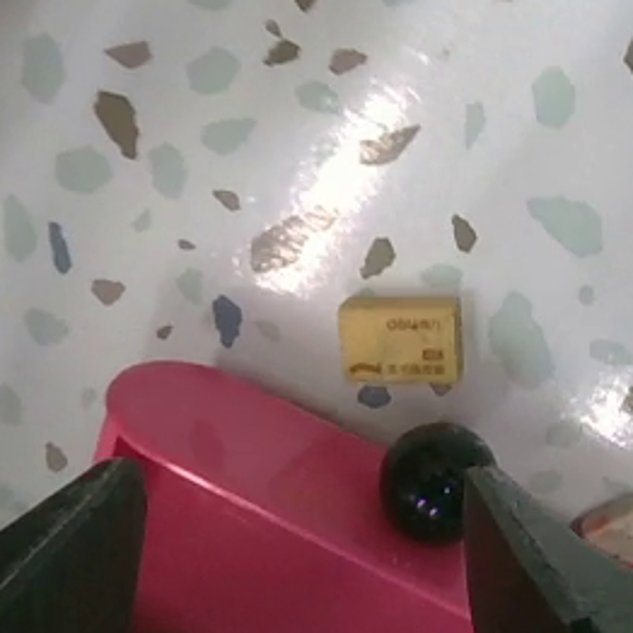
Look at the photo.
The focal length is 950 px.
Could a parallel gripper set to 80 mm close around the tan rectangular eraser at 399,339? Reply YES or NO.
YES.
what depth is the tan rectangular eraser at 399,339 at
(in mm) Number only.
254
